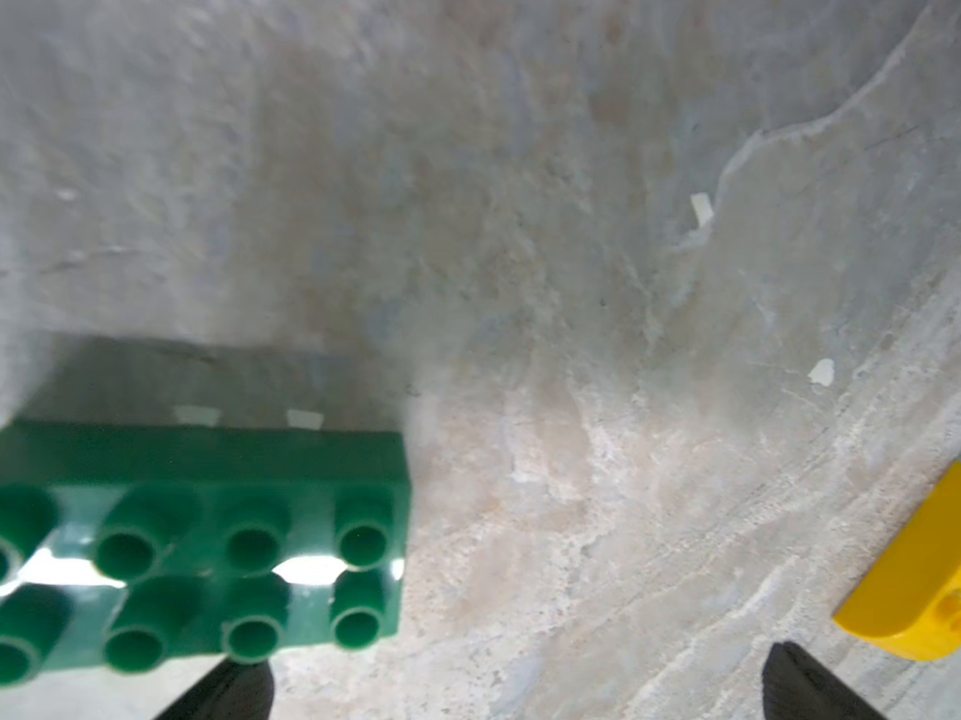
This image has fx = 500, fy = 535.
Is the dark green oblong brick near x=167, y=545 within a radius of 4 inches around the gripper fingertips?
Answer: Yes.
